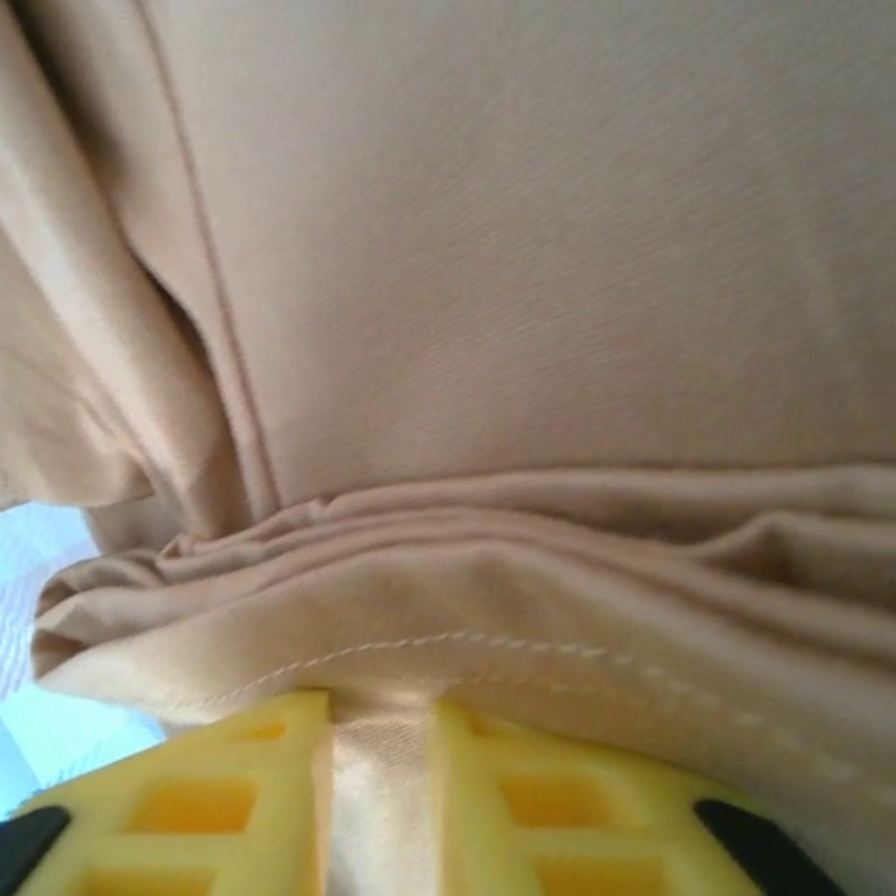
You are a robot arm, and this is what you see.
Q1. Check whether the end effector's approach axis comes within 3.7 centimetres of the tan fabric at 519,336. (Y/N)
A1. N.

